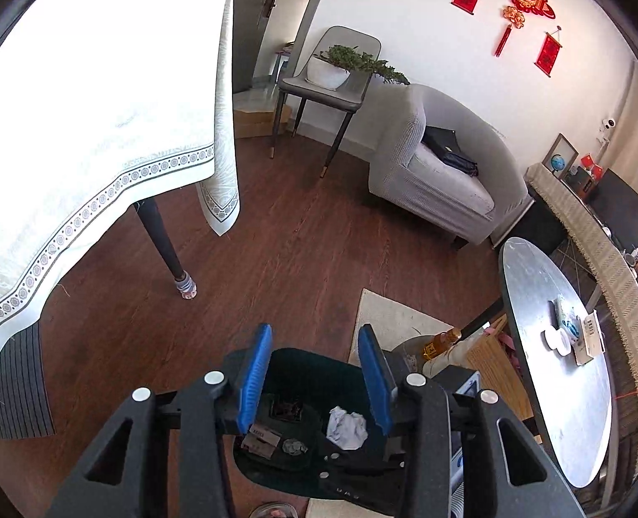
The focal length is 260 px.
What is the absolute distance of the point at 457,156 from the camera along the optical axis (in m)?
1.068

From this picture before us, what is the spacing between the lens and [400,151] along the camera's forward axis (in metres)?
0.944

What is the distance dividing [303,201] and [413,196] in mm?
493

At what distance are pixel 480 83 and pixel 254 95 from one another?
1.969 m

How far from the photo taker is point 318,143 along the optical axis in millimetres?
1602

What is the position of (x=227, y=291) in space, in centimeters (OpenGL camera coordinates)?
(-26.8, -9.5, -71.6)

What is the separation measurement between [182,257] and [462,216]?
1.174m

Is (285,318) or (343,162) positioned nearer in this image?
(285,318)

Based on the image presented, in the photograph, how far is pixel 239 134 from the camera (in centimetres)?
135.5

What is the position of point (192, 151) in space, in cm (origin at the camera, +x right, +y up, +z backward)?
(-16.3, 14.2, -28.3)

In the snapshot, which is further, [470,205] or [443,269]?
[443,269]

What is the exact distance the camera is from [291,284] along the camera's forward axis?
0.804 metres

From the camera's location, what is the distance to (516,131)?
45.17 inches

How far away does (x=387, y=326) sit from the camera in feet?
2.644

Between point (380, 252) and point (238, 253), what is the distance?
0.567 metres

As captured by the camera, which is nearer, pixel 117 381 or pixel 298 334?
pixel 117 381

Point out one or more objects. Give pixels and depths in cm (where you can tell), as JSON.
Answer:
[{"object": "white wall", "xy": [422, 34]}, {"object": "grey armchair", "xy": [442, 171], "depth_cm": 97.0}, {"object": "white-clothed table", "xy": [87, 126]}]

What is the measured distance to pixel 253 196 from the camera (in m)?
1.037
